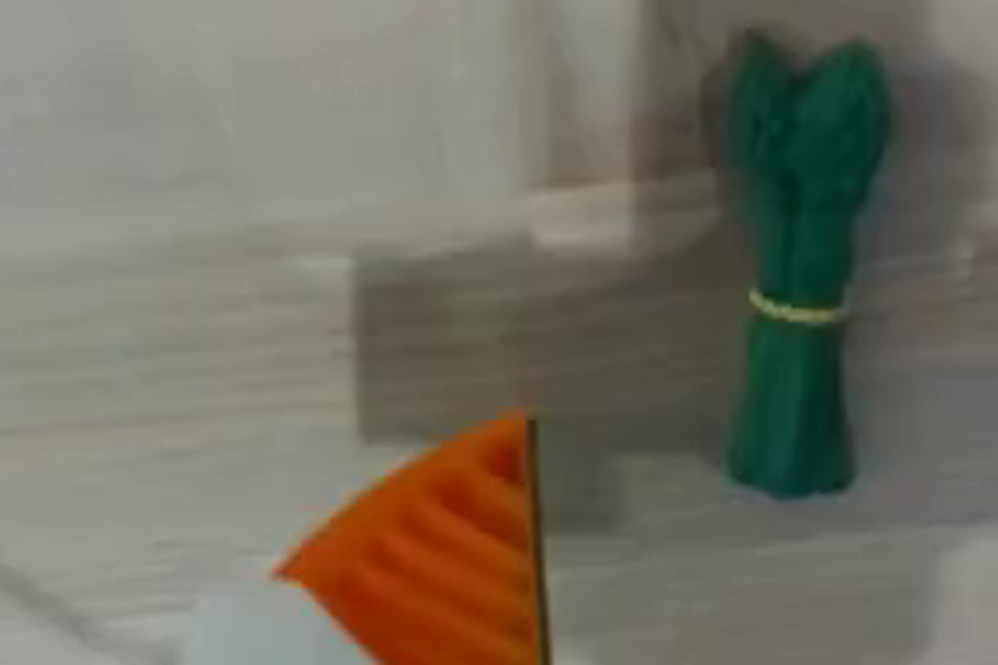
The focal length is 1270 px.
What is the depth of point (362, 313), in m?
0.295
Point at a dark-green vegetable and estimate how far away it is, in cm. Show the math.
Location: (796, 267)
Edge pixels: (808, 57), (808, 495)
Size in pixels = 495 - 57 = 438 px
Real size ≈ 9.5 cm
Distance = focal length * real size / size in pixels = 1270 * 9.5 / 438 = 27.5 cm
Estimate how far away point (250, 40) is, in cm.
28.3
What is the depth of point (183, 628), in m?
0.311
